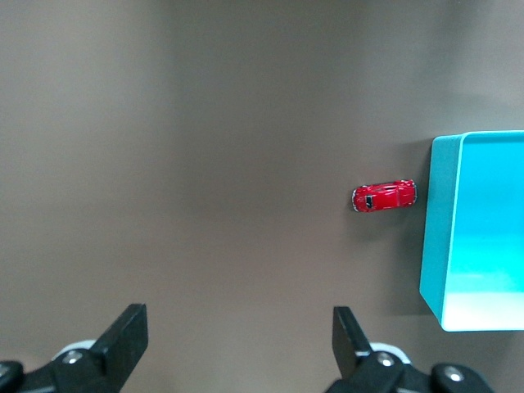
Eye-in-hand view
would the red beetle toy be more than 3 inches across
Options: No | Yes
No
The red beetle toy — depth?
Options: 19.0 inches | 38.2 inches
19.0 inches
